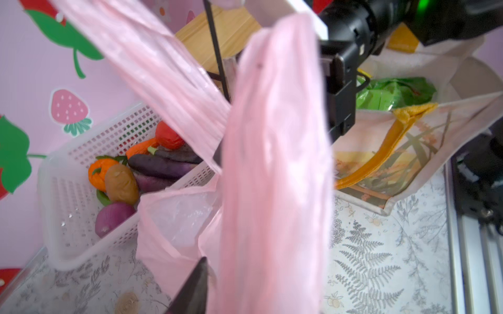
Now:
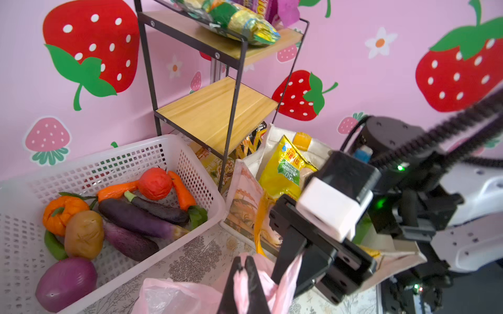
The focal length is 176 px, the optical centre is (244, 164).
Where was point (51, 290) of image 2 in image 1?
[103, 226]
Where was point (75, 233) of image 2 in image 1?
[111, 183]
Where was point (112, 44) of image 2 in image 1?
out of view
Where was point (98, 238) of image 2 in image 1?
[132, 186]
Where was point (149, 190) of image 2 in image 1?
[165, 139]
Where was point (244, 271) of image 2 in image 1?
moved
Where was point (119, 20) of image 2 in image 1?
out of view
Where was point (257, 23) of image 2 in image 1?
out of view
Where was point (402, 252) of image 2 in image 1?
[472, 106]
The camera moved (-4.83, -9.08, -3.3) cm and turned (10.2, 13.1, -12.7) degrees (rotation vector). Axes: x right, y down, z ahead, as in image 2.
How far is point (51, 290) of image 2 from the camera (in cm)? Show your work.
Match in image 1: (103, 226)
Lens distortion: small, but non-square pixels can throw off triangulation
Estimated depth ≈ 26.6 cm
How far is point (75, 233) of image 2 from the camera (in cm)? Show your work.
Match in image 1: (111, 183)
Lens distortion: small, but non-square pixels can throw off triangulation
Estimated depth ≈ 31.0 cm
